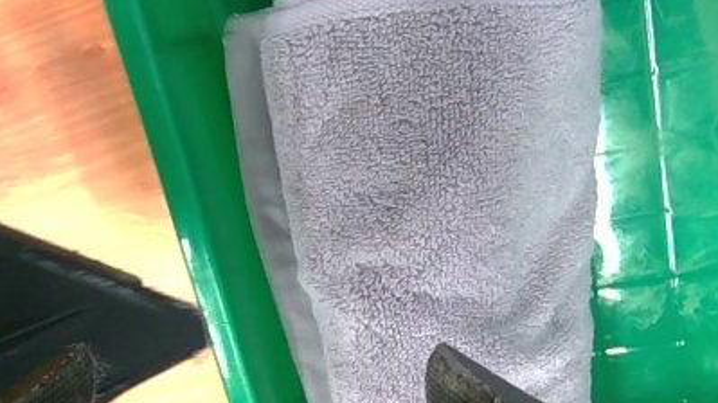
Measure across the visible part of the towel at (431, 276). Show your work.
Actual size ≈ 8.3 cm
Edge pixels: (310, 297), (590, 250)
Size in pixels = √((590 - 310)² + (297 - 250)²) = 284 px
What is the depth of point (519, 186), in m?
0.19
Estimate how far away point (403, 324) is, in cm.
20.5
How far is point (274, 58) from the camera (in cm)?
19.6
